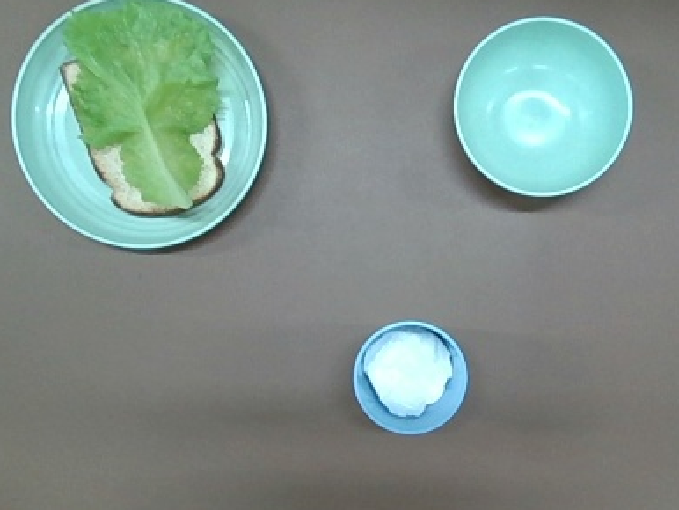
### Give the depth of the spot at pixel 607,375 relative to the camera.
55.1 cm

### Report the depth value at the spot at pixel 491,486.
55.7 cm

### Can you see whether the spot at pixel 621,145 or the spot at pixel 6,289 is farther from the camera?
the spot at pixel 6,289

